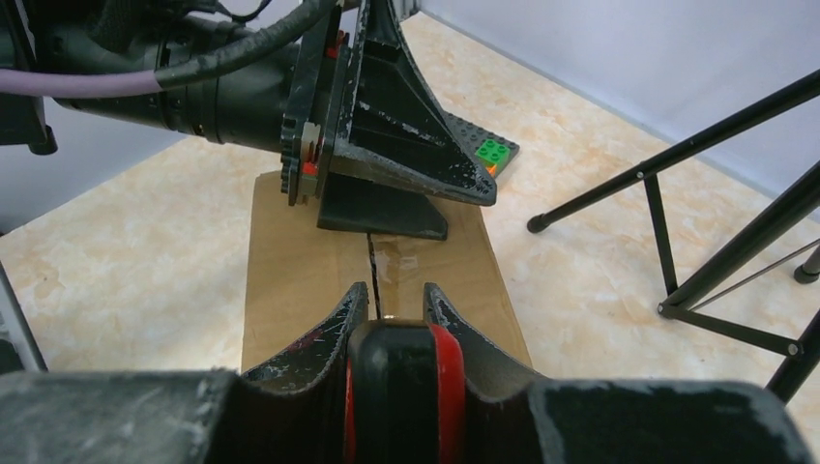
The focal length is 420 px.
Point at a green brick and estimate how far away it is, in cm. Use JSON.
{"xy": [493, 154], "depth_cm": 50.2}
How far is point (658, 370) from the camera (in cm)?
38.5
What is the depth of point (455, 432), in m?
0.064
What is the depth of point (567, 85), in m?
0.642
